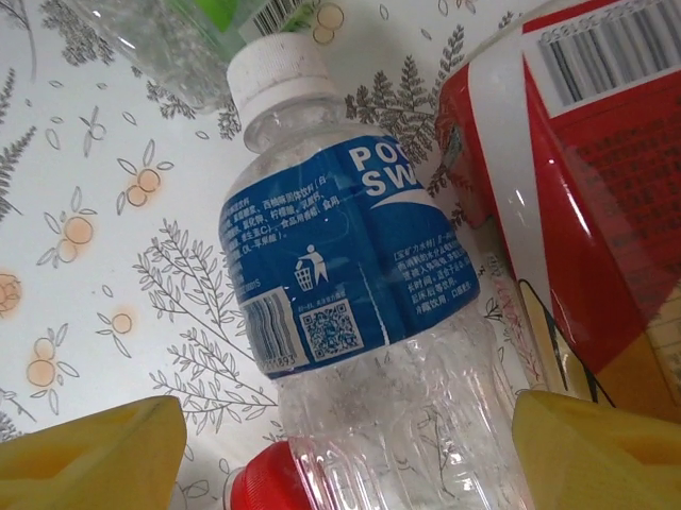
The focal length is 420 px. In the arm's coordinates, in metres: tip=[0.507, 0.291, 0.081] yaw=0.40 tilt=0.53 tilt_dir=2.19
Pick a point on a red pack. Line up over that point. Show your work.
Red pack: pixel (580, 159)
Spot straight below the gripper: (367, 364)
Error right in the image ≈ 0.049 m
Error up in the image ≈ 0.053 m
Image right, in the arm's axes = (cos(yaw), sin(yaw)) = (cos(0.40), sin(0.40)) = (0.921, 0.389)
Image up, in the arm's axes = (-sin(yaw), cos(yaw)) = (-0.389, 0.921)
Move = error right × image right + error up × image up = 0.049 × (0.921, 0.389) + 0.053 × (-0.389, 0.921) = (0.025, 0.068) m
New position = tip + move = (0.507, 0.291) + (0.025, 0.068) = (0.532, 0.359) m
Length of the move = √(0.025² + 0.068²) = 0.072 m
Lined up before the move (within 0.02 m)? 0.072 ≥ 0.02, so no
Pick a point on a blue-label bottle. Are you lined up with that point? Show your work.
Blue-label bottle: pixel (351, 287)
Spot straight below the gripper: (367, 364)
Error right in the image ≈ 0.001 m
Error up in the image ≈ 0.028 m
Image right, in the arm's axes = (cos(yaw), sin(yaw)) = (cos(0.40), sin(0.40)) = (0.921, 0.389)
Image up, in the arm's axes = (-sin(yaw), cos(yaw)) = (-0.389, 0.921)
Move = error right × image right + error up × image up = 0.001 × (0.921, 0.389) + 0.028 × (-0.389, 0.921) = (-0.010, 0.026) m
New position = tip + move = (0.507, 0.291) + (-0.010, 0.026) = (0.497, 0.317) m
Length of the move = √((-0.010)² + 0.026²) = 0.028 m
Lined up (within 0.02 m)? 0.028 ≥ 0.02, so no
